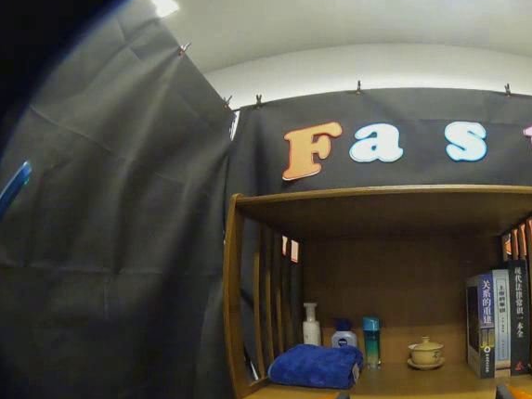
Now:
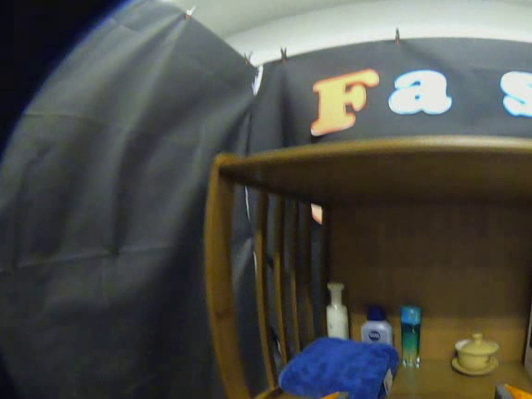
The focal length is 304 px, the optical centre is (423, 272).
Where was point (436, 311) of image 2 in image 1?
[392, 321]
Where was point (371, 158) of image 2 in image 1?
[342, 201]
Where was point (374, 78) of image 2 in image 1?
[338, 129]
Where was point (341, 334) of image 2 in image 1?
[315, 342]
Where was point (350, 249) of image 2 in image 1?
[320, 274]
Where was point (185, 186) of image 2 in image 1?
[174, 220]
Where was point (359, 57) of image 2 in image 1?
[325, 108]
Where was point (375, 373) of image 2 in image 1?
[345, 363]
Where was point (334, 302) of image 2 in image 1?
[309, 317]
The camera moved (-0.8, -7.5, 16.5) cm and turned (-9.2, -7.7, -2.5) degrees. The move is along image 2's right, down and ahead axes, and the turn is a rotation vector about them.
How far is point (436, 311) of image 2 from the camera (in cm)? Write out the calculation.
Same point in image 1: (392, 321)
Lens distortion: too large to triangulate
Depth: about 63.7 cm
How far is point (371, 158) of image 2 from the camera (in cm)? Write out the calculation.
Same point in image 1: (342, 201)
Lens distortion: too large to triangulate
Depth: about 29.4 cm
